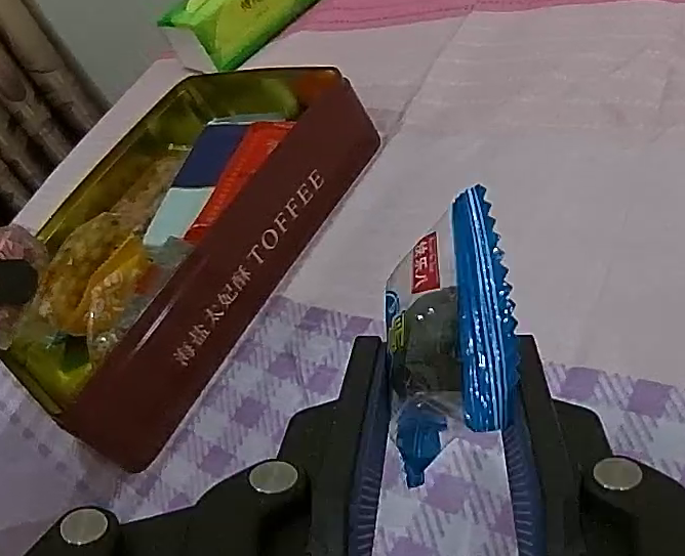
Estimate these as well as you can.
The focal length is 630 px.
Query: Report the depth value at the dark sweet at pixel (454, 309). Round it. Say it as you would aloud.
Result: Eleven centimetres.
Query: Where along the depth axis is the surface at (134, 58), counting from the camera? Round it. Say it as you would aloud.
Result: Ninety-nine centimetres.
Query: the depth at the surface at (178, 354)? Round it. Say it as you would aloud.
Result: Twenty-eight centimetres.
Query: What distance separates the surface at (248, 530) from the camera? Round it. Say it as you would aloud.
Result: Seven centimetres.
